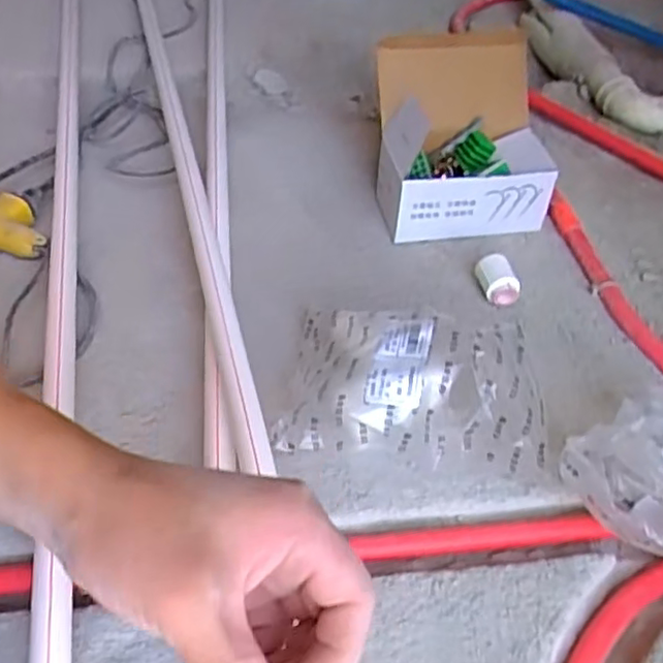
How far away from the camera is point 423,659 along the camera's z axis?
45.1 cm

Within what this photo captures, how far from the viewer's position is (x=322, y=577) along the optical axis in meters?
0.27

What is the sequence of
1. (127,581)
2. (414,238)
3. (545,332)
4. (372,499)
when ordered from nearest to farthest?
(127,581), (372,499), (545,332), (414,238)

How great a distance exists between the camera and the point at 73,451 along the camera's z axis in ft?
0.89

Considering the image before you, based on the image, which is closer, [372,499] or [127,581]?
[127,581]

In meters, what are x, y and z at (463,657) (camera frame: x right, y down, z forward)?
(0.088, 0.218, 0.452)

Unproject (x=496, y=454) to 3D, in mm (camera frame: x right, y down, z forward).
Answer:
(124, 93, 510)

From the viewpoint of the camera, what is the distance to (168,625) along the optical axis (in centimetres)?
23.4

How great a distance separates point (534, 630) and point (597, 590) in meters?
0.07

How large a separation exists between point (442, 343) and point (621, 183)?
475 millimetres

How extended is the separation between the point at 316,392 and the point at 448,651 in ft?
0.69

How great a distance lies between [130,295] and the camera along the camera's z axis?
70.5cm

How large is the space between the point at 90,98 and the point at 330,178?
1.220 feet

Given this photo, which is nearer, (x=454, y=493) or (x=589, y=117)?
(x=454, y=493)

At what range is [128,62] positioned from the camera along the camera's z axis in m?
1.02

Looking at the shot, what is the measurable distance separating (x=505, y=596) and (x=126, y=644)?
0.26 meters

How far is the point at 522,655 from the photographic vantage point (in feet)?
1.50

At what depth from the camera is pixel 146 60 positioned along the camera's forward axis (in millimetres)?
1022

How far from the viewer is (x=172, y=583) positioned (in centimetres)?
23.5

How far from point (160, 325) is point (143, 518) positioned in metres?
0.46

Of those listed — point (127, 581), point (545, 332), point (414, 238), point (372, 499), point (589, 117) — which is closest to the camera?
point (127, 581)

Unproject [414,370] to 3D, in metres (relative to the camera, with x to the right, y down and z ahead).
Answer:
(0.065, 0.030, 0.525)
